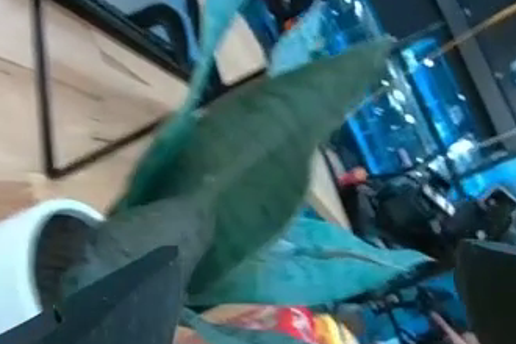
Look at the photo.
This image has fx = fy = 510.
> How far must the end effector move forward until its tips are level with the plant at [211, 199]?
7.7 centimetres
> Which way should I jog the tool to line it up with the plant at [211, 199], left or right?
Left
